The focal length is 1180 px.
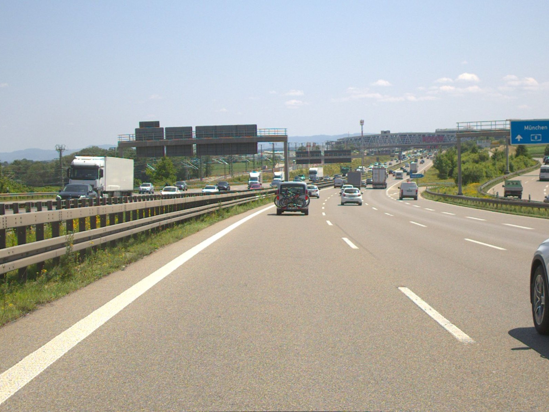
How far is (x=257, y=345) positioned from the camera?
37.9 feet

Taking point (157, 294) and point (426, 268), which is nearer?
point (157, 294)

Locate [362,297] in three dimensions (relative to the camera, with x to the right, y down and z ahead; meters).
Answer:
(1.24, 1.29, 16.62)

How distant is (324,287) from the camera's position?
18385 mm

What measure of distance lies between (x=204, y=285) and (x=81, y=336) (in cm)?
650

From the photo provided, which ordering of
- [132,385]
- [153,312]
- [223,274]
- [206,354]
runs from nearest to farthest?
[132,385] → [206,354] → [153,312] → [223,274]

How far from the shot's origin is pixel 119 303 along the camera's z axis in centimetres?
1532

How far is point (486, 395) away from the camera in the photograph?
8.81 metres

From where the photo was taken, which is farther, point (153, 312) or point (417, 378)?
point (153, 312)

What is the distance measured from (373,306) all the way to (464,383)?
6.08m

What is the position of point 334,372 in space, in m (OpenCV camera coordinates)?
(0.50, 1.38, 9.83)

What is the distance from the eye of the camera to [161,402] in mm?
8370

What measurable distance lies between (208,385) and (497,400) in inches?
87.2

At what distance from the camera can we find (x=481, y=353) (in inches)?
435

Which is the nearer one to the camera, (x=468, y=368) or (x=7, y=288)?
(x=468, y=368)

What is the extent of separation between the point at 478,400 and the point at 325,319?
5235 mm

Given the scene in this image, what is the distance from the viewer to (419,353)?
11.0 metres

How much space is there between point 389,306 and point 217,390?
6791 mm

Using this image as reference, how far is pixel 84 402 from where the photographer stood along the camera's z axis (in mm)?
8290

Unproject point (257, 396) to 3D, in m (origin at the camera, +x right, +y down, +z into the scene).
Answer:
(-0.13, 1.39, 8.61)

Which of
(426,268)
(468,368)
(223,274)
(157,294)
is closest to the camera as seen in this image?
(468,368)

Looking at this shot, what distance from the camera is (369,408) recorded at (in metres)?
8.40

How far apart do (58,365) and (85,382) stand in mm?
943
